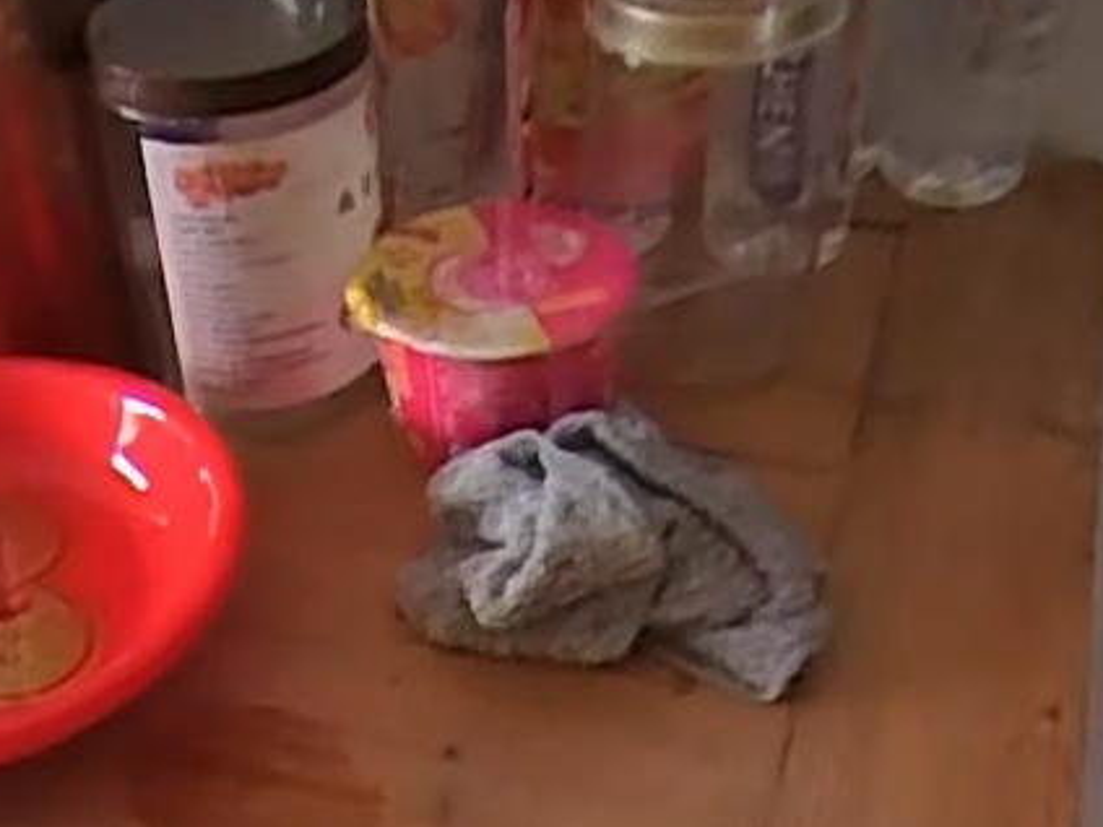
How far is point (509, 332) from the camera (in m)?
0.573
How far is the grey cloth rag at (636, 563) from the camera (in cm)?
53.9
